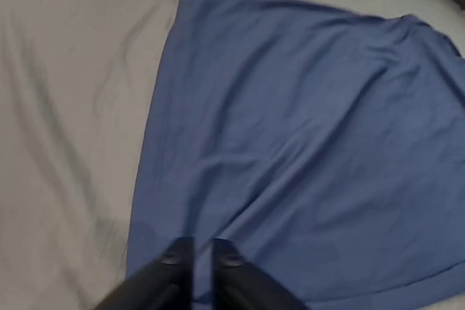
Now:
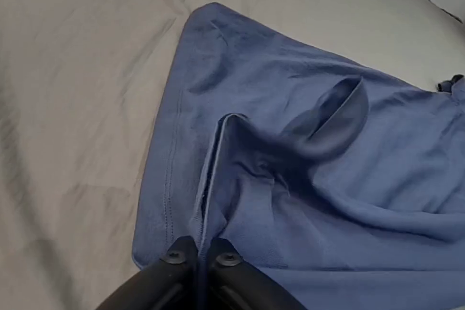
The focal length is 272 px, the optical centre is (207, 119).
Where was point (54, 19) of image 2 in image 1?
[66, 16]
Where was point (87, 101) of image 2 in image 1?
[99, 63]
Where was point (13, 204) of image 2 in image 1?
[47, 133]
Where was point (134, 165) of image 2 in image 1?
[138, 98]
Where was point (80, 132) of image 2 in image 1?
[96, 82]
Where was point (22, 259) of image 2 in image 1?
[54, 168]
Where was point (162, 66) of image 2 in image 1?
[154, 36]
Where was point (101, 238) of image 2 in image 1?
[115, 145]
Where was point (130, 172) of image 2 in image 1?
[135, 102]
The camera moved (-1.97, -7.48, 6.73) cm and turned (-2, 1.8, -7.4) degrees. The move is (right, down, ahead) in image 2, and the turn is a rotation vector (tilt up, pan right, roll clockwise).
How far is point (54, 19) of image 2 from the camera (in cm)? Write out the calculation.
Match in image 1: (66, 16)
Lens distortion: too large to triangulate
Depth ≈ 27.1 cm
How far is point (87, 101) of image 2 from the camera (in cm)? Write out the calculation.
Match in image 1: (99, 63)
Lens distortion: too large to triangulate
Depth ≈ 21.9 cm
